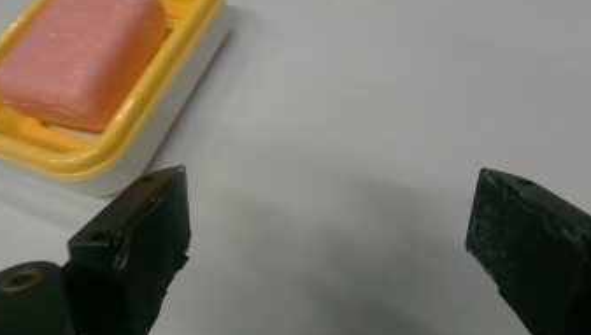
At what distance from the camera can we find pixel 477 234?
0.307ft

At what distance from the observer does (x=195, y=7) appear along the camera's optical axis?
0.186m

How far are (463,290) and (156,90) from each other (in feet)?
0.500

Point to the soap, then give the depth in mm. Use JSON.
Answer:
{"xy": [78, 46], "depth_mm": 171}

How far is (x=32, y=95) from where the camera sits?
164 mm

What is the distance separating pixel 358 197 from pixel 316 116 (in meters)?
0.049

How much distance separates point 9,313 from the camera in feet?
0.181

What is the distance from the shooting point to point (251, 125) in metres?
0.195

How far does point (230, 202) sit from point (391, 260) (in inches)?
2.96

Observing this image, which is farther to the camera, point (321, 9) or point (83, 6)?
point (321, 9)

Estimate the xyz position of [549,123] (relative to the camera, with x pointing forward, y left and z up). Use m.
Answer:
(0.185, -0.123, 0.021)

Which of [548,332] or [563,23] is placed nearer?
[548,332]

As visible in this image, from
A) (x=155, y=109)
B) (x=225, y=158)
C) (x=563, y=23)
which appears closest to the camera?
(x=155, y=109)

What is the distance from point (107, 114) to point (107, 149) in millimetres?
26

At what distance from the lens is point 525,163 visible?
6.90 inches

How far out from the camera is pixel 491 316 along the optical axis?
0.145m

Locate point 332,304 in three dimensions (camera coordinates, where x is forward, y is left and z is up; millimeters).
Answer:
(151, -15, -55)

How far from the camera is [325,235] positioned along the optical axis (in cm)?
16.5
